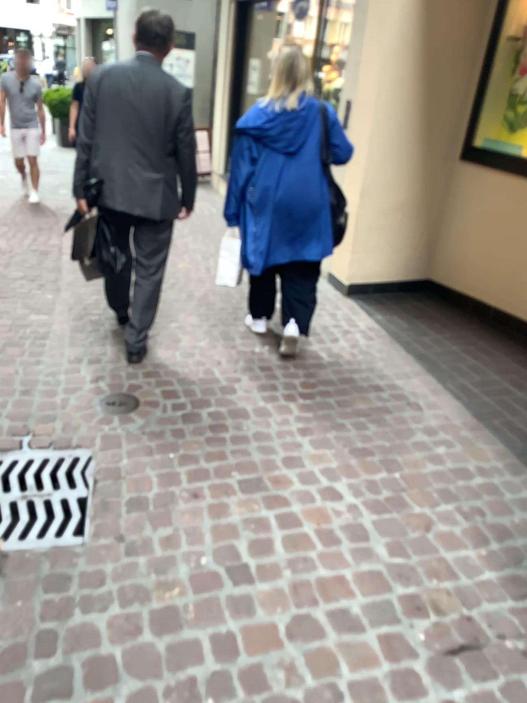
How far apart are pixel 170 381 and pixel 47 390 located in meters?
0.58

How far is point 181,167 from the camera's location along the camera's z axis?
281 cm

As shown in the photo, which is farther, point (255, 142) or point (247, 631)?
point (255, 142)

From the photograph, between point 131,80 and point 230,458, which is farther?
point 131,80

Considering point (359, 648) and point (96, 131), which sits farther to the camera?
point (96, 131)

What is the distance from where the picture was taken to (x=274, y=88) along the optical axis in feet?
9.17

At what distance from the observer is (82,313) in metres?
3.68

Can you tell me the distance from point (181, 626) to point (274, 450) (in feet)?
3.06

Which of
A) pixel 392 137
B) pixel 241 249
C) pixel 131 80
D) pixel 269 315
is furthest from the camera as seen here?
pixel 392 137

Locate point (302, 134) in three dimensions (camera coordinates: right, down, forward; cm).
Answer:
(19, -102, 283)

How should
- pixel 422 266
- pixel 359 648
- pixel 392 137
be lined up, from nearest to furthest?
pixel 359 648, pixel 392 137, pixel 422 266

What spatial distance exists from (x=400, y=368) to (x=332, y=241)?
792 mm

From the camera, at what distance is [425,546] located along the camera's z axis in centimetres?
191

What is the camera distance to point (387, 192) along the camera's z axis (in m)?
4.17

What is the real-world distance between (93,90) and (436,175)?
258 cm

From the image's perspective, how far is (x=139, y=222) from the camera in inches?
113

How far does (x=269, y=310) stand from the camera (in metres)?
3.53

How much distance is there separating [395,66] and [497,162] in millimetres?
931

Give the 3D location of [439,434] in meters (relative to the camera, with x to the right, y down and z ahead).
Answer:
(0.79, 0.40, 2.58)

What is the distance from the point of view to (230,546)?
1864 mm

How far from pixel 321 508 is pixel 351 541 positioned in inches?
7.4

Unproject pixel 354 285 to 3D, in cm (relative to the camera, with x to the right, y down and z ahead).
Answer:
(70, -44, 442)

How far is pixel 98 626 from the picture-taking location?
1.55m
